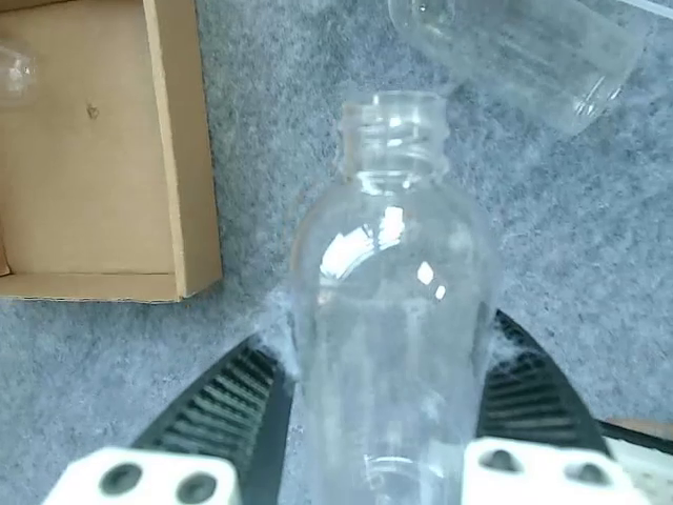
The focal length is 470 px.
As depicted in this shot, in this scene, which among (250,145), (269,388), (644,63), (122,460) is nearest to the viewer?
(122,460)

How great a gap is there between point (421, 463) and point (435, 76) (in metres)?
0.169

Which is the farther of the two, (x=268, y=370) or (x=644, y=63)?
(x=644, y=63)

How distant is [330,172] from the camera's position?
23.6 cm

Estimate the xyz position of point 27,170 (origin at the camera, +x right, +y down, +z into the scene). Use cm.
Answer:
(-17.6, -4.7, 27.2)

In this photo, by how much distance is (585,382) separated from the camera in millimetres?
230

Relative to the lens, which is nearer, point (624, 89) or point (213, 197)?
point (624, 89)

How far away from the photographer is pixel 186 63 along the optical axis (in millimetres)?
220

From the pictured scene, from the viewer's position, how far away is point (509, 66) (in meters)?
0.209

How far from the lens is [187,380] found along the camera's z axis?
28.1cm

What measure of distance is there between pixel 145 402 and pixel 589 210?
266 mm

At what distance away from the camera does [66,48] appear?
0.822 feet

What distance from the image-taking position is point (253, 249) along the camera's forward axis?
0.254 meters

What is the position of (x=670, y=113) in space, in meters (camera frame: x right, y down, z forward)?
(0.141, -0.059, 0.200)

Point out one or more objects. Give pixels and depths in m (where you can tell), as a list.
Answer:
- clear bottle (389, 305)
- cardboard box (184, 158): 0.216 m

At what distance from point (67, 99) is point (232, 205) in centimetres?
10.7

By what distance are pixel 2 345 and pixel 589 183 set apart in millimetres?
355

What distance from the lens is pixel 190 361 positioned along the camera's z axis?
27.7 cm
